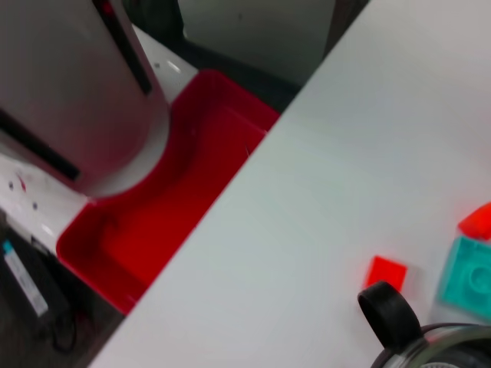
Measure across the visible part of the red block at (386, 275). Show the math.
Real size: about 1.7 cm
Edges: (367, 270), (403, 281)
Size in the image = sqrt((403 - 367)^2 + (281 - 270)^2) = 38 px
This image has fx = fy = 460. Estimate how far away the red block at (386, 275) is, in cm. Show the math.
Depth = focal length * real size / size in the image = 460 * 1.7 / 38 = 20.6 cm
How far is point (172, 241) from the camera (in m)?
0.747
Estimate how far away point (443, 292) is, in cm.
21.9
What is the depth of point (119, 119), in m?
0.621
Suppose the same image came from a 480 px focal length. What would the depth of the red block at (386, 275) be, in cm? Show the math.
Depth = focal length * real size / size in the image = 480 * 1.7 / 38 = 21.5 cm
